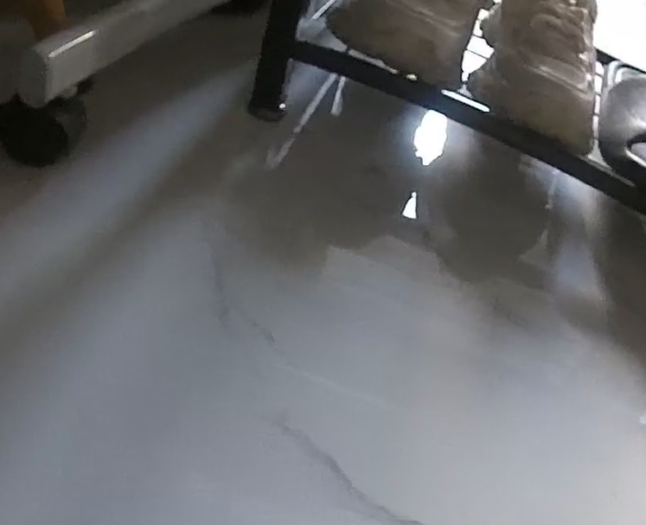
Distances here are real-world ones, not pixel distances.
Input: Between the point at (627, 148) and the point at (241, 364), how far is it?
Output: about 31.4 cm
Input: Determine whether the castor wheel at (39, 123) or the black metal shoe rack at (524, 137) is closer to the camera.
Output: the castor wheel
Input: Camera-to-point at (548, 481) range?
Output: about 27.8 cm
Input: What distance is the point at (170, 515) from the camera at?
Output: about 22.2 cm
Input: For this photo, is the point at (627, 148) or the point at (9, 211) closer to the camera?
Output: the point at (9, 211)
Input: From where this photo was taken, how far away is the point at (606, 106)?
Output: about 47.3 cm
